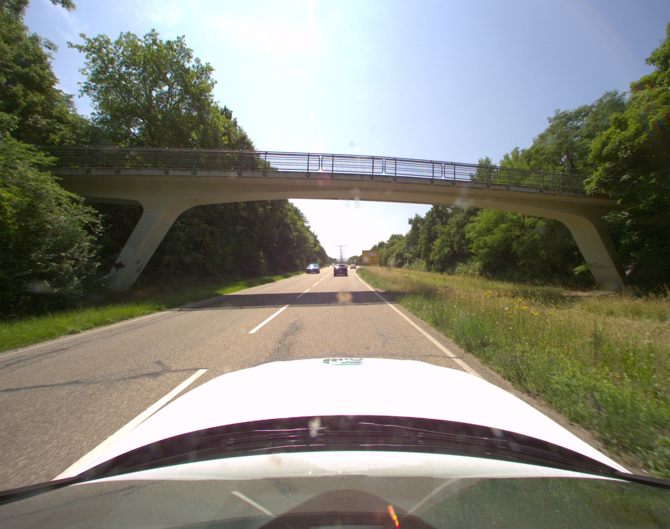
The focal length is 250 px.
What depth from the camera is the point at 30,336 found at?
16.7 feet

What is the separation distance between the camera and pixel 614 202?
1525 cm

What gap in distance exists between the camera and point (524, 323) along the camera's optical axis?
18.4ft

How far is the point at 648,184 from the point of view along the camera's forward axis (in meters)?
11.5

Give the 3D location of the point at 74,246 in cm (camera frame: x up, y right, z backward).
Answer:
(55, -898, -848)

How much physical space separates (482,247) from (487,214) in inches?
173

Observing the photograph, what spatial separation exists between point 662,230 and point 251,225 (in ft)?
103

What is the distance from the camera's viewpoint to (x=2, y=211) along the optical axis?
661 centimetres

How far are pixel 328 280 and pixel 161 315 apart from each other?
16.5 meters

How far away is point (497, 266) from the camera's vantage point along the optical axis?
27.9 metres

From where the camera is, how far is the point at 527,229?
22.8m

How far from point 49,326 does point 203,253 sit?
15844 millimetres

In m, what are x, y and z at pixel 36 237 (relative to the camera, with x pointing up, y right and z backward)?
(0.81, -9.72, -8.04)

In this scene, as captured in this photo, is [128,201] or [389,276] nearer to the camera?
[128,201]

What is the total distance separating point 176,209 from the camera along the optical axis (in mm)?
13597

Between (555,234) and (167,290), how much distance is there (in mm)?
27751

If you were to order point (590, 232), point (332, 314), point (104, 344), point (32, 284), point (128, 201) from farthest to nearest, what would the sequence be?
point (590, 232)
point (128, 201)
point (32, 284)
point (332, 314)
point (104, 344)

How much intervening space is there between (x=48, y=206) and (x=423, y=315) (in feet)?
41.9

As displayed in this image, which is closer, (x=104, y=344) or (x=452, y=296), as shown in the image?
(x=104, y=344)

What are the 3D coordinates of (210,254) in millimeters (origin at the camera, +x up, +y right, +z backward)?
(671, -10383, -20199)

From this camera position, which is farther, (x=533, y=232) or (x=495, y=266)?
(x=495, y=266)

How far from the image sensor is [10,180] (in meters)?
7.30

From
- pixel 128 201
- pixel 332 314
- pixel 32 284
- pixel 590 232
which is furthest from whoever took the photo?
pixel 590 232
